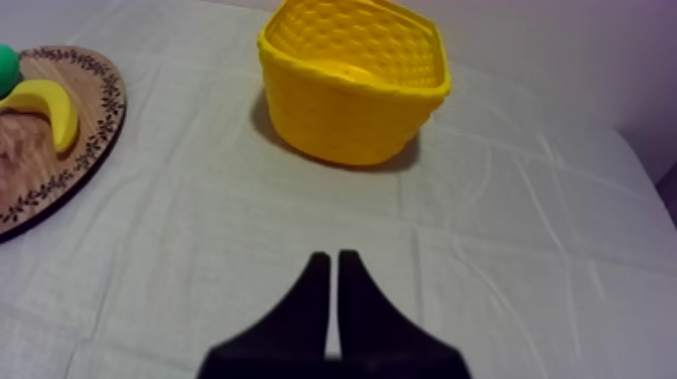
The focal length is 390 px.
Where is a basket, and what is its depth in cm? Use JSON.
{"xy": [353, 82], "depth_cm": 29.8}
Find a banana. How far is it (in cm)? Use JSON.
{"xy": [44, 106], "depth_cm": 29.3}
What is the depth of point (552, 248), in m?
0.381
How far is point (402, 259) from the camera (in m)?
0.323
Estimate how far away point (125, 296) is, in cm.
23.5
